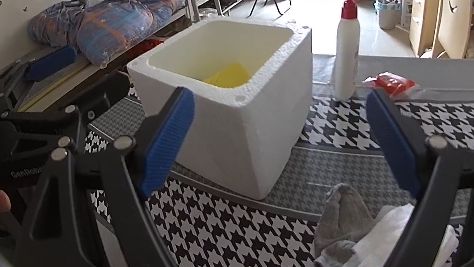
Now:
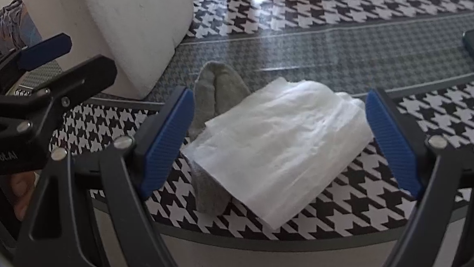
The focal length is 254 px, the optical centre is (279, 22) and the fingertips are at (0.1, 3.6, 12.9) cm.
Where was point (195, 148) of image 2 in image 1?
out of view
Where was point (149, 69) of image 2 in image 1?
[272, 176]
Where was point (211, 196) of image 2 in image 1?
out of view
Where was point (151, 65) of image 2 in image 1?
[274, 172]
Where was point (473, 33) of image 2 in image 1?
out of view
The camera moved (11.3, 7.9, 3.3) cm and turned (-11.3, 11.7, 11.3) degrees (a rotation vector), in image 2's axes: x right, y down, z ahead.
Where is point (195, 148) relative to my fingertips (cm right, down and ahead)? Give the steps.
Same point in image 1: out of view, so can't triangulate
Estimated depth ≈ 13.5 cm
Right of the camera ≈ -5.2 cm
Down from the camera ≈ 7.7 cm
From the fingertips = (right, down, depth) - fingertips = (-5.2, 7.7, 13.5) - (0.1, 3.6, 12.9) = (-5.3, 4.1, 0.6) cm
Is that point where the fingertips would close? no
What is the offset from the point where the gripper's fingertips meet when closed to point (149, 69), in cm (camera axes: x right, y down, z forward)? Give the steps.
Same point in image 1: (272, 176)
Lens distortion: too large to triangulate
Estimated depth ≈ 25.2 cm
Right of the camera ≈ -14.5 cm
Down from the camera ≈ 5.2 cm
From the fingertips = (right, down, depth) - fingertips = (-14.5, 5.2, 25.2) - (0.1, 3.6, 12.9) = (-14.6, 1.6, 12.3) cm
Is that point where the fingertips would close? no
